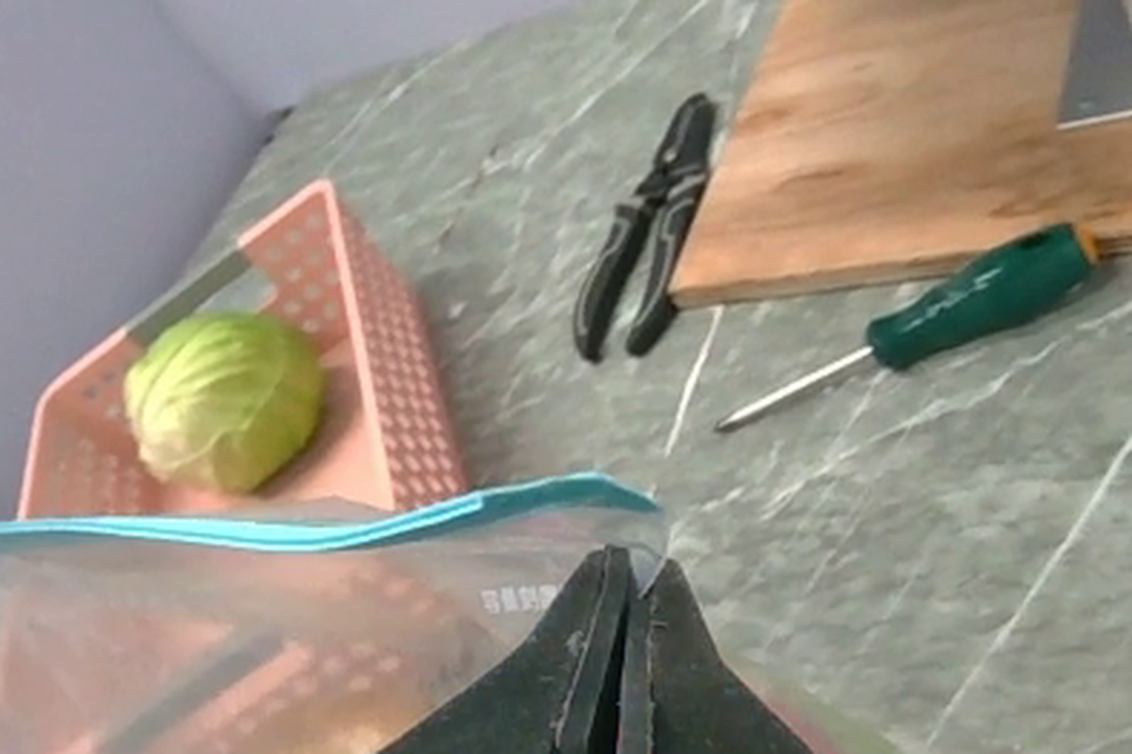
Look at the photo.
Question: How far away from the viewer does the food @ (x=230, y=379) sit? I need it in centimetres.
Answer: 60.9 cm

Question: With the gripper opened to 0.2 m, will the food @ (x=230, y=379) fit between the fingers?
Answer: Yes

